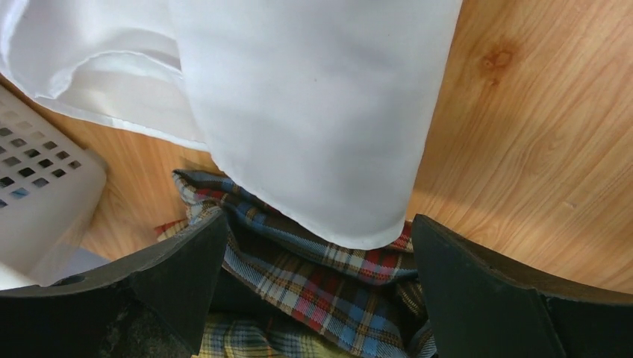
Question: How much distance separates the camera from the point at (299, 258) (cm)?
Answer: 19.5 cm.

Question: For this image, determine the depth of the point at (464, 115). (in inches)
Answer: 5.3 in.

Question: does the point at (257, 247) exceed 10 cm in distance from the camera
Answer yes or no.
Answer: Yes.

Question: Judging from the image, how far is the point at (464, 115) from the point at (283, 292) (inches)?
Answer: 4.9 in.

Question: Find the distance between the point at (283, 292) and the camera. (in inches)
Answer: 6.8 in.

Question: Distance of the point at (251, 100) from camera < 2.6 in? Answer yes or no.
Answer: No.

